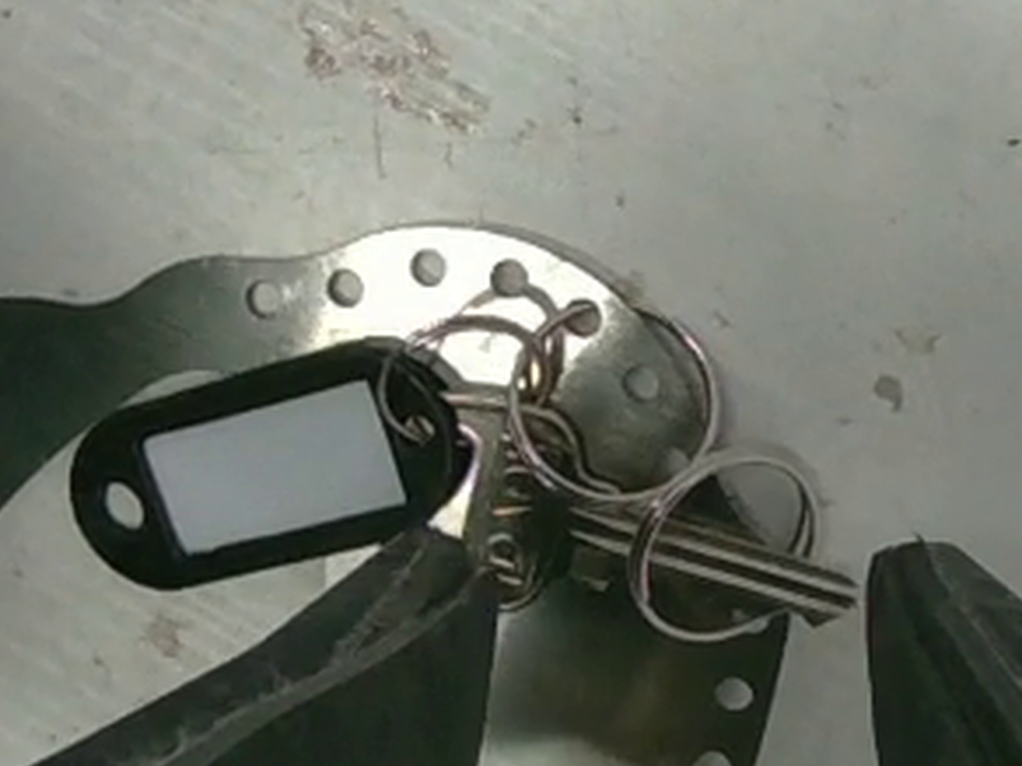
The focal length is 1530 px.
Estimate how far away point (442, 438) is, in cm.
17.1
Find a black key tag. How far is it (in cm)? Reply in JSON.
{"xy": [295, 459], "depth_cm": 17.3}
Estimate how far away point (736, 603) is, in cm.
17.5
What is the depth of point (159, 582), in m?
0.178
